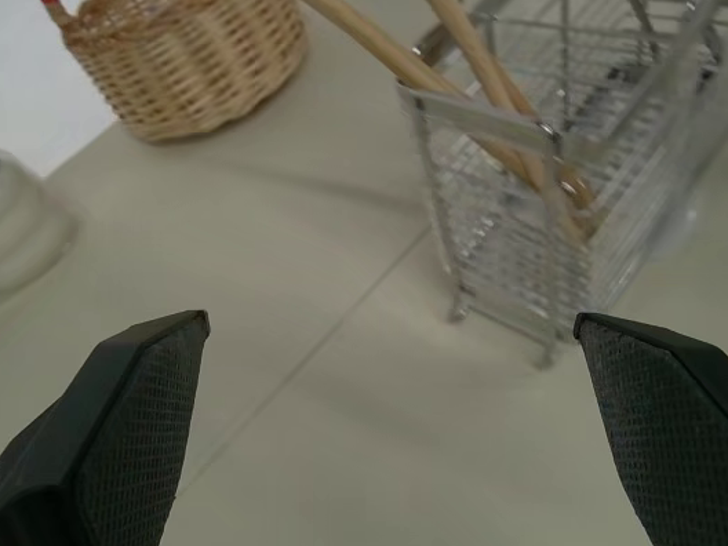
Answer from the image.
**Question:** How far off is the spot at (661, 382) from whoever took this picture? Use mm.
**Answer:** 77

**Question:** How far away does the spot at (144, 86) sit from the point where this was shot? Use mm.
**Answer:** 441

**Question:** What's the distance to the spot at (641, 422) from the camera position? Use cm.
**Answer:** 8.2

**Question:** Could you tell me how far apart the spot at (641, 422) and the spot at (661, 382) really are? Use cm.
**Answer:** 0.9

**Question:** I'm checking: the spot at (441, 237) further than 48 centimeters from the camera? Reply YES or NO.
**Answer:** NO

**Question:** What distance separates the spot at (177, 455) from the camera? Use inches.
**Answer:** 3.3

